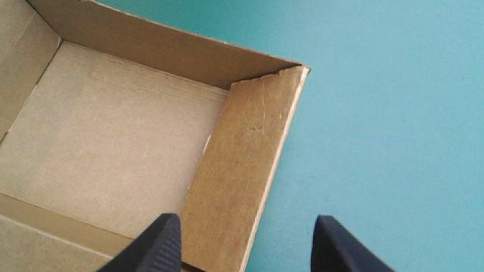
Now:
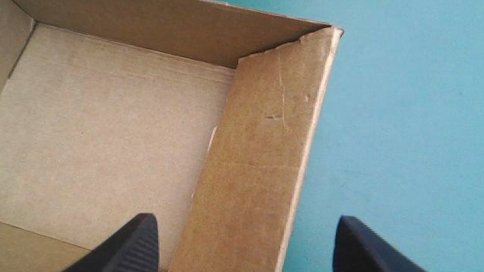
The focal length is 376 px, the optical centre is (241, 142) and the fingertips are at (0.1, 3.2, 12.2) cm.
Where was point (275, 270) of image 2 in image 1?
[250, 234]
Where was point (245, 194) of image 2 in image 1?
[231, 184]
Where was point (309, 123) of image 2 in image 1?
[281, 133]
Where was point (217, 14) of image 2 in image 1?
[217, 49]
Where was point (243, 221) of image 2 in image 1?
[228, 203]
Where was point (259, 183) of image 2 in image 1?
[242, 176]
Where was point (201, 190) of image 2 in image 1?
[196, 183]
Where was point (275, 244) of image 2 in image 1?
[251, 218]
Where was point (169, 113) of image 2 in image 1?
[171, 121]
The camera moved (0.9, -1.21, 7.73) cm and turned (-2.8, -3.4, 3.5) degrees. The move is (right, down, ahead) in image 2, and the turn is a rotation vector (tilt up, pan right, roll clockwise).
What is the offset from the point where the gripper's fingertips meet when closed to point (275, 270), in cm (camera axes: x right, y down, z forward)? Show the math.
Match in image 1: (250, 234)
Lens distortion: small
With the camera's turn undone = (250, 234) rotated by (2.8, 3.4, -3.5) degrees = (277, 214)
Disparity in y = 214 - 270 = -56 px
Pixels from centre = 214 - 142 = 72 px
Depth = (focal length * move down - pixels from centre * move ahead) / disparity = (376 * (-1.21) - 72 * 7.73) / (-56) = (-454.96 - 556.56) / (-56) = -1011.52 / (-56) = 18.1 cm
Right of the camera = (x - centre x) * depth / focal length = (275 - 241) * 18.1 / 376 = 1.6 cm
Down from the camera = (y - centre y) * depth / focal length = (270 - 142) * 18.1 / 376 = 6.2 cm
Offset = (right, down, depth) - fingertips = (1.6, 6.2, 18.1) - (0.1, 3.2, 12.2) = (1.5, 3.0, 5.9) cm
Would the fingertips close on that exact spot? no
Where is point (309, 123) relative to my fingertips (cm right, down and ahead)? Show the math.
Match in image 1: (281, 133)
Lens distortion: small, but the parallax is too slight for a reliable depth
Depth by eye ~ 20.6 cm
Right of the camera = (x - centre x) * depth / focal length = (309 - 241) * 20.6 / 376 = 3.7 cm
Down from the camera = (y - centre y) * depth / focal length = (123 - 142) * 20.6 / 376 = -1.0 cm
Offset = (right, down, depth) - fingertips = (3.7, -1.0, 20.6) - (0.1, 3.2, 12.2) = (3.6, -4.2, 8.4) cm
Would the fingertips close on that exact spot? no
